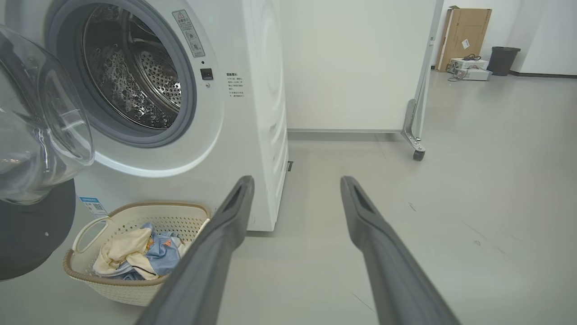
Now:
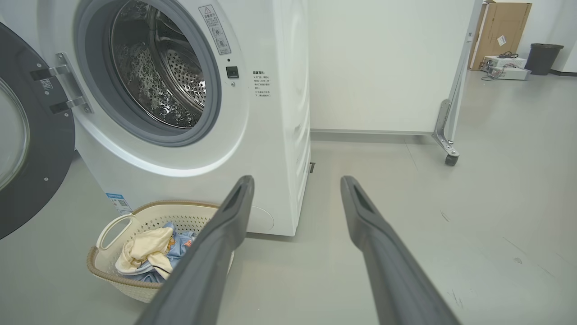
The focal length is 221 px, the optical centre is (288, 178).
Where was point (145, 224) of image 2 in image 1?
[122, 226]
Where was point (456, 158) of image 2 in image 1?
[423, 153]
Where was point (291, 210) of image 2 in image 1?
[269, 206]
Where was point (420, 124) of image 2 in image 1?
[390, 122]
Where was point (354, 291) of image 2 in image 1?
[330, 279]
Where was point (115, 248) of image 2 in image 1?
[92, 250]
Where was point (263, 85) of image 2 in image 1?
[237, 86]
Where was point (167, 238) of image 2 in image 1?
[145, 238]
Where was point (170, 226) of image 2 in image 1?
[148, 227]
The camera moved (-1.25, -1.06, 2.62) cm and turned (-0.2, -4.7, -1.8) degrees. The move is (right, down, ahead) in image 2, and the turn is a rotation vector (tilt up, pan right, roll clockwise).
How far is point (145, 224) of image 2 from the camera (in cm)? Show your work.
Match in image 1: (122, 226)
Lens distortion: small
Without the rotation = (122, 226) rotated by (0.2, 4.7, 1.8) degrees = (148, 218)
Parallax in y = 218 - 224 = -6 px, too small to triangulate
Depth ≈ 59.2 cm
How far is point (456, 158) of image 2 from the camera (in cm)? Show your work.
Match in image 1: (423, 153)
Lens distortion: small
Without the rotation = (423, 153) rotated by (0.2, 4.7, 1.8) degrees = (450, 156)
Parallax in x = 450 - 456 = -6 px, too small to triangulate
Depth ≈ 87.3 cm
